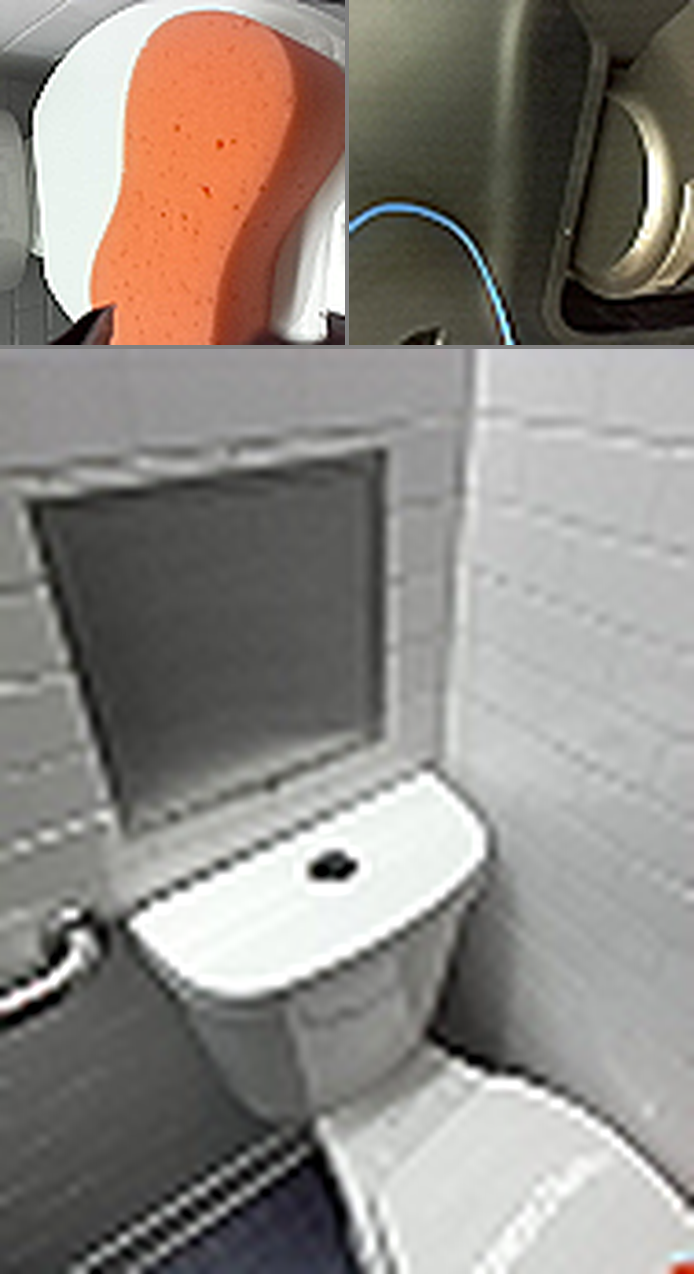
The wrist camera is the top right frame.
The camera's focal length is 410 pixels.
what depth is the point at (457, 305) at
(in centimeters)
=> approx. 24.4 cm
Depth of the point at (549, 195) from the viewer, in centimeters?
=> approx. 23.7 cm
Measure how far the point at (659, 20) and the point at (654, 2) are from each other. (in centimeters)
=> approx. 1.4 cm
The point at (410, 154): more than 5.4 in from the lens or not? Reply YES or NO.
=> YES
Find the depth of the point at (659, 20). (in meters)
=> approx. 0.320 m
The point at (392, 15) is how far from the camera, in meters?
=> approx. 0.210 m
